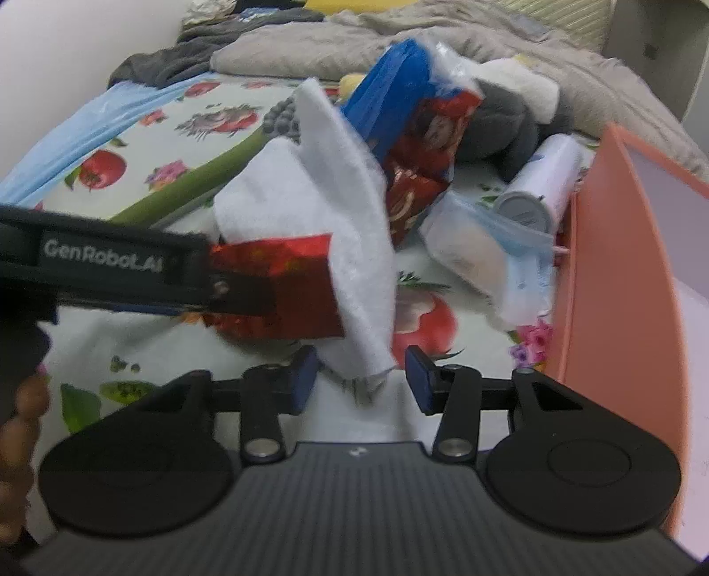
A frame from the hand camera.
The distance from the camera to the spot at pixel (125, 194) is 29 cm.
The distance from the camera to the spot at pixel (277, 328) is 17 cm.
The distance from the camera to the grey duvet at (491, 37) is 46 cm.
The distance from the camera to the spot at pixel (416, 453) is 6 cm.
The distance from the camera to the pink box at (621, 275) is 13 cm.
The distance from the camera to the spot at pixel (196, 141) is 36 cm.
